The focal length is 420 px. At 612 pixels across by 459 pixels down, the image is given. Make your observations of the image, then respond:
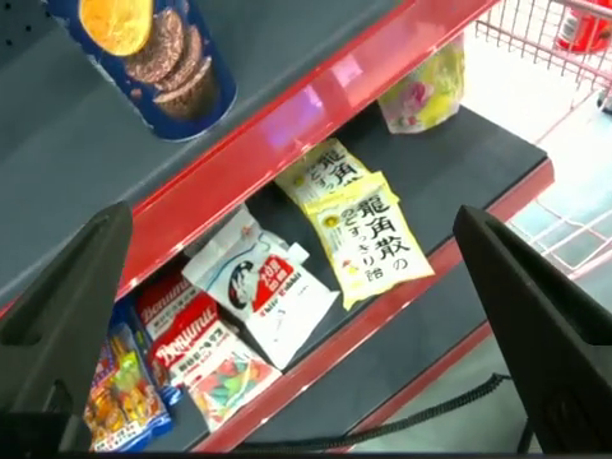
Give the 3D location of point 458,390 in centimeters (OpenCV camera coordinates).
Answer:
(33.9, 36.3, 96.7)

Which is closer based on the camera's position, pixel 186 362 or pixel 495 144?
pixel 186 362

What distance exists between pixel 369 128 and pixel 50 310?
72.2cm

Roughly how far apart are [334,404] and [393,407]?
0.423 ft

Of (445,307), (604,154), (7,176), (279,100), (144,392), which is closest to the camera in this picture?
(279,100)

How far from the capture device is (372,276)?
59.5cm

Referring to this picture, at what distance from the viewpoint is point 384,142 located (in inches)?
28.92

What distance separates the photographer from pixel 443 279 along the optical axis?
993 millimetres

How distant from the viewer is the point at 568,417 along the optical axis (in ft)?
0.280

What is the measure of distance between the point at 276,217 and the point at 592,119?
103.0 cm

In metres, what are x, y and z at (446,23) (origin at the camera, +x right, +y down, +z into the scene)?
(0.091, -0.134, 0.284)

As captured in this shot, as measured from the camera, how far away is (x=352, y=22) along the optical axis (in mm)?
261

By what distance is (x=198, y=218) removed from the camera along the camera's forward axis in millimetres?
259

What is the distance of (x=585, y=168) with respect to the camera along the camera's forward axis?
1.181 meters

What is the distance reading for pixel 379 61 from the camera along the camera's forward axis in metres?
0.273

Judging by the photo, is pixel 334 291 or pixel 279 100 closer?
pixel 279 100

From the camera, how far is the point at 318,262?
0.643m

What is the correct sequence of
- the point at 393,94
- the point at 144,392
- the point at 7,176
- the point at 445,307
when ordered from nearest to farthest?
the point at 7,176 → the point at 144,392 → the point at 393,94 → the point at 445,307

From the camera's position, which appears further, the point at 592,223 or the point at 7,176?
the point at 592,223

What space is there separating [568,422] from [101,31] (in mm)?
217

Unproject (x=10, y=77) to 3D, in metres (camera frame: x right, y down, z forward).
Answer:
(-0.292, -0.151, 0.388)

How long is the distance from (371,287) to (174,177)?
39.7 cm

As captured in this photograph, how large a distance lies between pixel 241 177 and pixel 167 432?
47.1 cm
